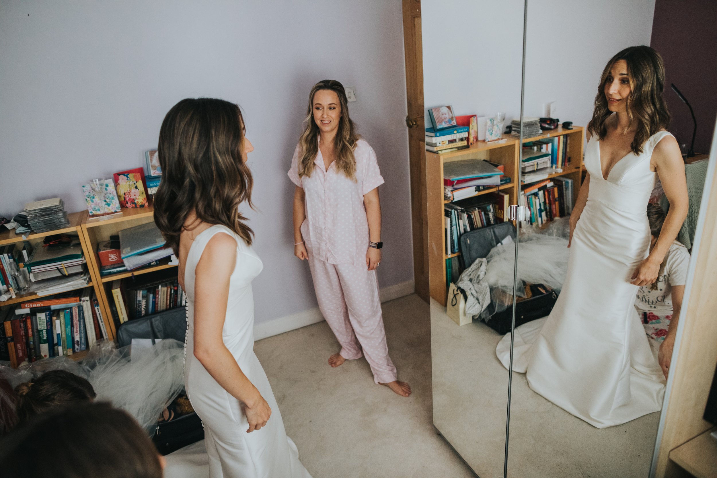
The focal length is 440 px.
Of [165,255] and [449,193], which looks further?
[165,255]

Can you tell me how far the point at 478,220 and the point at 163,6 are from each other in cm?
192

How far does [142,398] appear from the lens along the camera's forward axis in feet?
6.53

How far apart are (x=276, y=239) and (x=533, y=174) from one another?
72.9 inches

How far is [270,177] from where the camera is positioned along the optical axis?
8.61 feet

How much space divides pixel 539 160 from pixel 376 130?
5.63ft

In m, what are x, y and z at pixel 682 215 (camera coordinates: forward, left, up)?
(0.87, -0.64, 0.05)

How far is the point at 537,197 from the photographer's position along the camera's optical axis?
47.3 inches

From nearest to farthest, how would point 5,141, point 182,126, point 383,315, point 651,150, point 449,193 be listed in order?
point 651,150, point 182,126, point 449,193, point 5,141, point 383,315

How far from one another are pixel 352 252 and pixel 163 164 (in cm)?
121

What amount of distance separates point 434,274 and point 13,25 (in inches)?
87.2

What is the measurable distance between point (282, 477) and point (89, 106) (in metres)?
1.98

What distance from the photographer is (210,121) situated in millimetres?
1132

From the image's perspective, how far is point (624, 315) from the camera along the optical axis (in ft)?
3.34

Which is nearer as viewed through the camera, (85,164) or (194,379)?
(194,379)

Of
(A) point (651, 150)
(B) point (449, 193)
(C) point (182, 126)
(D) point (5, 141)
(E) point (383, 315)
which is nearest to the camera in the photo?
(A) point (651, 150)

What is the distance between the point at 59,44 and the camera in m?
2.09

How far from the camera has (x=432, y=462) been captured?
1896 mm

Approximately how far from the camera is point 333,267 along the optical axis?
2330 millimetres

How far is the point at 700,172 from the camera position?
86 cm

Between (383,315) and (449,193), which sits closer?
(449,193)

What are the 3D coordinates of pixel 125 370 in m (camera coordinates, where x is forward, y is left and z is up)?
(2.11, 1.12, -0.63)

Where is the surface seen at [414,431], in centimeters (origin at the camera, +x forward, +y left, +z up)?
(206, -26, -91)
